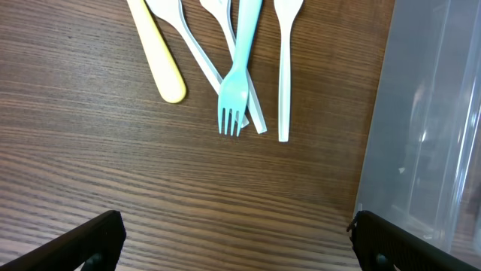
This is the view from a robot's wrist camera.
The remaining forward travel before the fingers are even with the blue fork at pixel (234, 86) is 13.4 cm.
